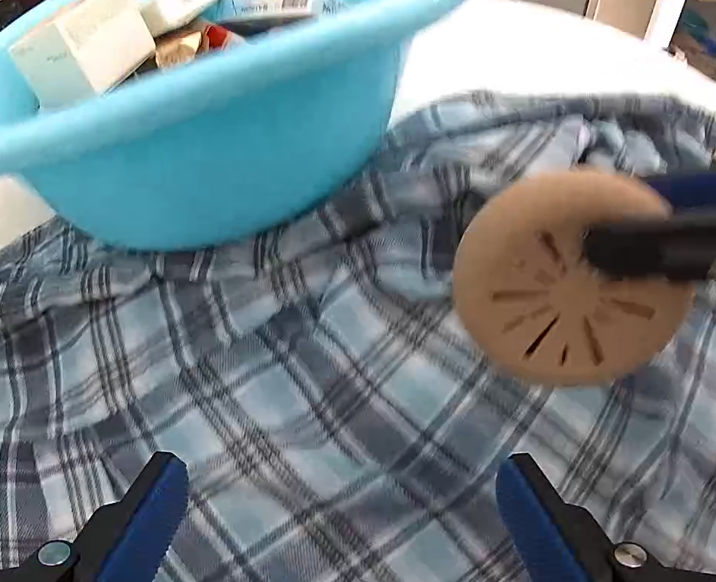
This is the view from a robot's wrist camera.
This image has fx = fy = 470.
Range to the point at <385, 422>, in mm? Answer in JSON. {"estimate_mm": 191}
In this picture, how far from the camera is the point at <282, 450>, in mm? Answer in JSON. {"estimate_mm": 173}
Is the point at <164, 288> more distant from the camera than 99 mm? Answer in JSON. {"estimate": true}
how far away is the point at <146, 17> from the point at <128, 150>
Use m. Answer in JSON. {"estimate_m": 0.172}
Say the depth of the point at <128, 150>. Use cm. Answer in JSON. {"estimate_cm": 14.6}
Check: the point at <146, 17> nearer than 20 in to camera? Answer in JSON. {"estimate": true}
